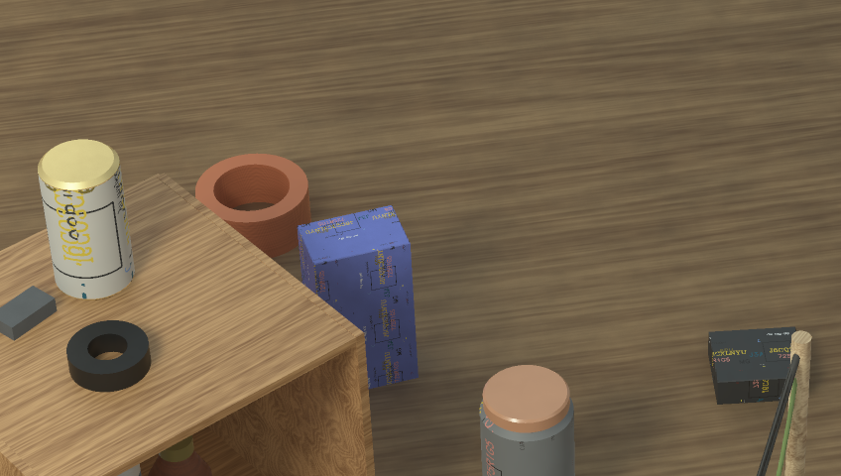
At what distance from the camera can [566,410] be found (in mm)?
2421

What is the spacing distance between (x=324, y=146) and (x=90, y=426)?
31.12 inches

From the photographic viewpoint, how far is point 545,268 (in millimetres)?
2795

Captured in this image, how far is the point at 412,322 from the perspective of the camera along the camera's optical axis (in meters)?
2.633

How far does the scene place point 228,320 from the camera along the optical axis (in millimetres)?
2324

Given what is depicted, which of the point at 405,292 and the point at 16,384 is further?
the point at 405,292

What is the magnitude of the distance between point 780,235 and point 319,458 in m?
0.601

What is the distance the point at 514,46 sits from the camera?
3093 mm

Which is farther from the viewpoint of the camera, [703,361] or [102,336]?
[703,361]

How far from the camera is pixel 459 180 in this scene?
2.911m

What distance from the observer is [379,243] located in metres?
2.577

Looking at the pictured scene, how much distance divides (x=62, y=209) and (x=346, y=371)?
26.6cm

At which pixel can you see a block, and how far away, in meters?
(26, 312), 2.322 meters

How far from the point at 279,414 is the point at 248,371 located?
0.216 m

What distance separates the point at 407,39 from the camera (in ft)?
10.213

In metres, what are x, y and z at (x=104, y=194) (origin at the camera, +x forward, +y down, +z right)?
(2.289, -0.034, -0.252)

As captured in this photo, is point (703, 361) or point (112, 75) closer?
point (703, 361)

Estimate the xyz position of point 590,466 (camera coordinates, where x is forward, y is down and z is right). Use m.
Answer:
(2.572, 0.205, 0.153)

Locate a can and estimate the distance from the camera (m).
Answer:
[86,219], 2.295 m
